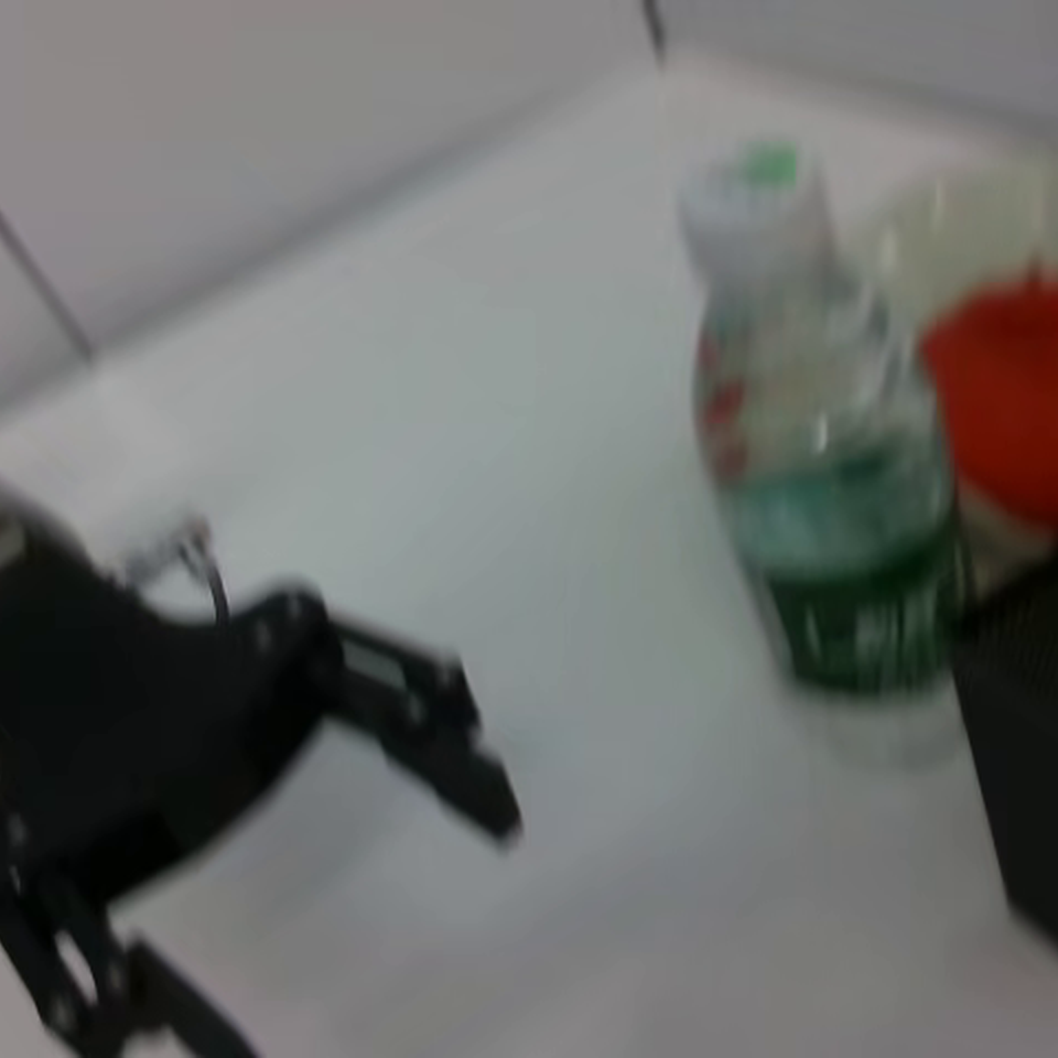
Q1. Looking at this photo, what's the depth of the bottle?
Options: 23 inches | 12 inches
A1. 12 inches

Q2. Does a 1.5 inches opening suffice to grasp the bottle across its width?
Options: No | Yes
A2. No

